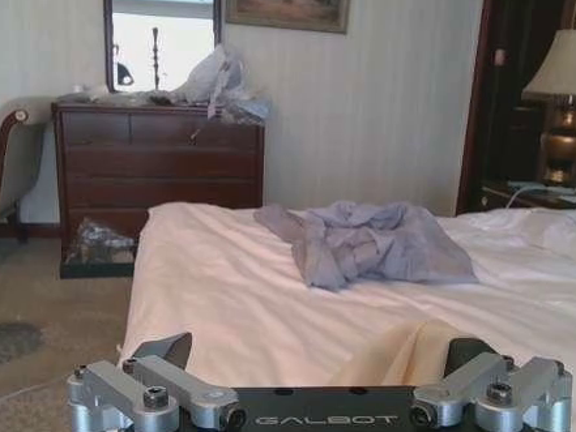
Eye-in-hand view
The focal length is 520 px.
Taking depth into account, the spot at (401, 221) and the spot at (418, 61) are 265 cm apart.
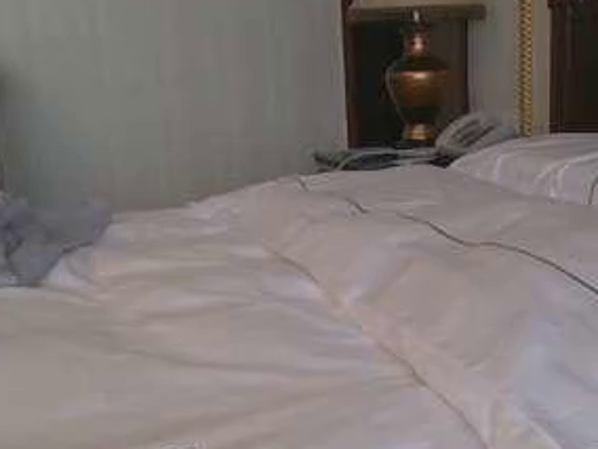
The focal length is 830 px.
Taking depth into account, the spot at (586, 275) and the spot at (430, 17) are 195 cm apart.
